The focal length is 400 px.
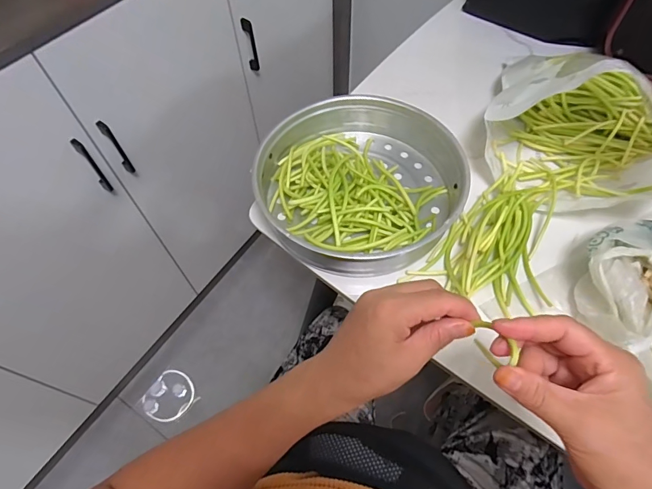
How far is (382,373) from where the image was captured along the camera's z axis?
0.271 meters

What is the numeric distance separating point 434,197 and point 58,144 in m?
0.589

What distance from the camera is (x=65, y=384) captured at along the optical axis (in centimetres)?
96.1

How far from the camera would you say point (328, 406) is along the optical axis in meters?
0.281

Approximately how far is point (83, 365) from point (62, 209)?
45.0cm

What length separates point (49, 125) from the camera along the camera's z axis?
2.012ft

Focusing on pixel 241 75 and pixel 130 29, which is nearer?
pixel 130 29

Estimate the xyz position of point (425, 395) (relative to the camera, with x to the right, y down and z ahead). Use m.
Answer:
(0.273, 0.414, 1.098)

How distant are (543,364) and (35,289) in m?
0.919

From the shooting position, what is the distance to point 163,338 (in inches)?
45.92

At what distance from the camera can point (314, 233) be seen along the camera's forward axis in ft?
1.667

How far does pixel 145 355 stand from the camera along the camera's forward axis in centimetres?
112.8

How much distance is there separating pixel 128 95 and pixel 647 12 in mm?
826

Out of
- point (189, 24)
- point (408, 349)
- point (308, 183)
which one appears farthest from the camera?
point (189, 24)

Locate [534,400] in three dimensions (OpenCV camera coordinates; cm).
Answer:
(12.6, 9.4, 24.1)

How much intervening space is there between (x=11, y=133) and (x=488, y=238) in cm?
67.7

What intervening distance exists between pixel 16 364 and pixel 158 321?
1.084 ft

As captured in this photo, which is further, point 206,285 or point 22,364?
point 206,285

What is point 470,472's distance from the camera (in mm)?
523

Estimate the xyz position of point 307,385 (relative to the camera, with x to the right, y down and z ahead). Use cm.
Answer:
(-1.3, 10.2, 29.2)

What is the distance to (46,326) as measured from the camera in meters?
0.872

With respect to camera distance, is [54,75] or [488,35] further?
[488,35]

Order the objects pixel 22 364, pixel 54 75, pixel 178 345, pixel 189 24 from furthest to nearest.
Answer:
pixel 178 345 → pixel 22 364 → pixel 189 24 → pixel 54 75
